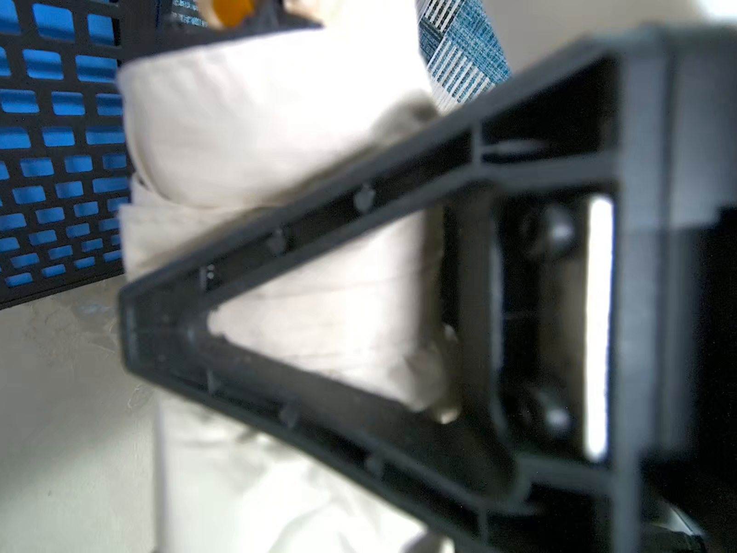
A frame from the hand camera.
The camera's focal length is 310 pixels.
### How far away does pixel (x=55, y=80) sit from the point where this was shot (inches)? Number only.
6.3

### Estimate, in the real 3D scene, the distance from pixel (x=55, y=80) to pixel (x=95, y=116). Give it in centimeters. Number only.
2.6

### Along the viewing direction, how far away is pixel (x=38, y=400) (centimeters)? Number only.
22.4

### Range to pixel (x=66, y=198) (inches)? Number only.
8.3

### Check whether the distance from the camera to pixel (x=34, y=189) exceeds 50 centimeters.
no

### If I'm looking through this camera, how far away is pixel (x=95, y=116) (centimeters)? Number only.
18.5

